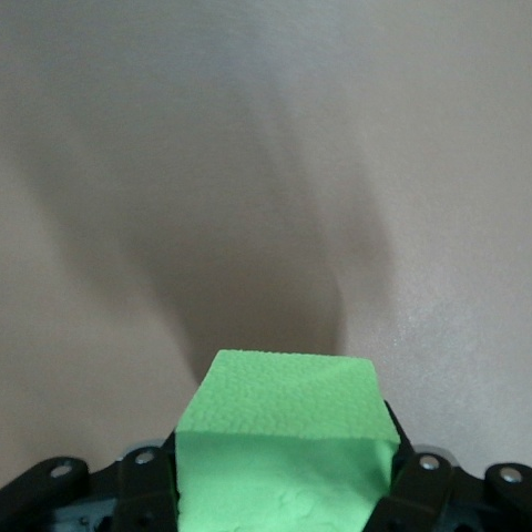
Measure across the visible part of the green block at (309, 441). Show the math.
True size ≈ 5.9 cm
Endpoints: (176, 441), (398, 441)
Apparent size = 398 - 176 = 222 px
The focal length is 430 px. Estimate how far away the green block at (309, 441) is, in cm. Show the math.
Depth = focal length * true size / apparent size = 430 * 5.9 / 222 = 11.4 cm
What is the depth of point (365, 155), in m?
0.18
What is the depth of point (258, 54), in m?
0.17
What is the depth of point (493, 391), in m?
0.20
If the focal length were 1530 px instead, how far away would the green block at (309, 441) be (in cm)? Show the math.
Depth = focal length * true size / apparent size = 1530 * 5.9 / 222 = 40.7 cm
